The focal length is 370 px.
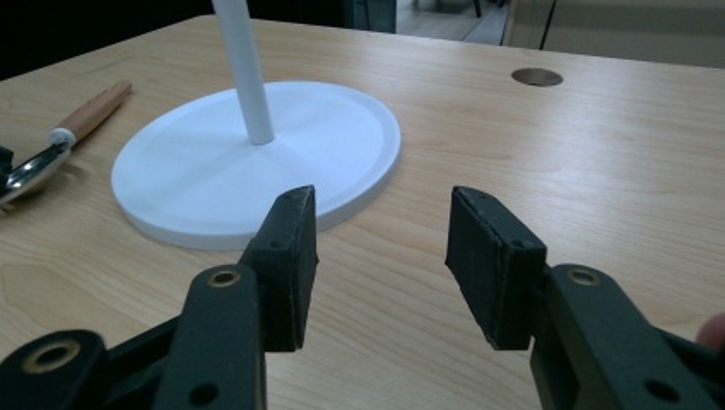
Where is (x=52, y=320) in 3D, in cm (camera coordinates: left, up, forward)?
(14.9, -5.6, 17.8)

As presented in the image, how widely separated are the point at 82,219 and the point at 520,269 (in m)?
0.263

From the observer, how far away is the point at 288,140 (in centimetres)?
27.8

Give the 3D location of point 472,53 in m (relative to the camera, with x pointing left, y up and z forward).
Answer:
(-0.130, 0.177, 0.433)

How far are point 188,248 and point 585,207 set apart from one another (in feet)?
0.775

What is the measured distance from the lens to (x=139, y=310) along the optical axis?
0.594 ft

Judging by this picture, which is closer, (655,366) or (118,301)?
(655,366)

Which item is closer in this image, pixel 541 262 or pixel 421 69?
pixel 541 262

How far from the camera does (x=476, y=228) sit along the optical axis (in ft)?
0.285

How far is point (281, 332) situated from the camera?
0.077m

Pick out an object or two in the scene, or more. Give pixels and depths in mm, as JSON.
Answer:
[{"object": "metal egg separator", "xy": [35, 171], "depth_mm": 241}]

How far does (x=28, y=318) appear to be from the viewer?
0.588 ft

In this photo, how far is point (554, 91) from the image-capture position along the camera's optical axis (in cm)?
34.8

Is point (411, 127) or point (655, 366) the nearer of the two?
point (655, 366)

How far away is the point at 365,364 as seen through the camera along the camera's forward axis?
156 millimetres

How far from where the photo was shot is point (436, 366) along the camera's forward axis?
15.5cm

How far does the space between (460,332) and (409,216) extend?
0.079 metres

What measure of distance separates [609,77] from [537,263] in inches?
15.32
